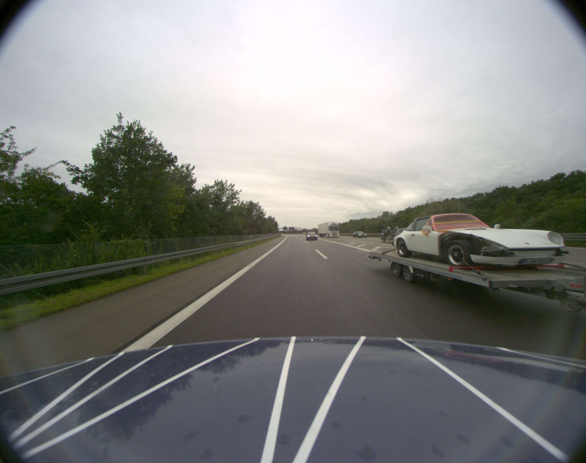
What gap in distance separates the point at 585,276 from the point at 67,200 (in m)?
16.3

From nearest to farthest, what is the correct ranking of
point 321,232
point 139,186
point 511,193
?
point 511,193 → point 139,186 → point 321,232

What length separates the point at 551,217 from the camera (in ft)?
8.43

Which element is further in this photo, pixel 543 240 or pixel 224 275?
pixel 224 275

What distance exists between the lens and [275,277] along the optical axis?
7.79 metres

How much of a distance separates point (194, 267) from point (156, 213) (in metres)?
4.27

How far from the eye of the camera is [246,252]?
18.7 m

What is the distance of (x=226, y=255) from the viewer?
15503mm

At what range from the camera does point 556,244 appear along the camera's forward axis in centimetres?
254

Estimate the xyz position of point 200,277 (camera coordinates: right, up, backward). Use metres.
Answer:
(-3.79, -1.76, -8.36)

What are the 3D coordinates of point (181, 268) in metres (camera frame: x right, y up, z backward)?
(-5.65, -1.72, -10.36)

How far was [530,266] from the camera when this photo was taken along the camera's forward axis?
110 inches

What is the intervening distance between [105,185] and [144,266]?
6997 millimetres

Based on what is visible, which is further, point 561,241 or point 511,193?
point 511,193

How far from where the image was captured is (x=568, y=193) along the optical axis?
242 centimetres

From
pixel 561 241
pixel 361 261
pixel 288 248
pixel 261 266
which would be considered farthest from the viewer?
pixel 288 248

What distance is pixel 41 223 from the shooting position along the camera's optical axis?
9.17 metres

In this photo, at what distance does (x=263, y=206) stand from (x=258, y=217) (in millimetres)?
7455

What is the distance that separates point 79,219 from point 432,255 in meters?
15.5

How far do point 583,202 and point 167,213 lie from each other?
16.1m

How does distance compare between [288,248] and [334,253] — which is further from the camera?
[288,248]

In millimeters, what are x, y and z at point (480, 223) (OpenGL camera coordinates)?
(3220, 173, -3557)

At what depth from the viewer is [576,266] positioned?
7.66 ft
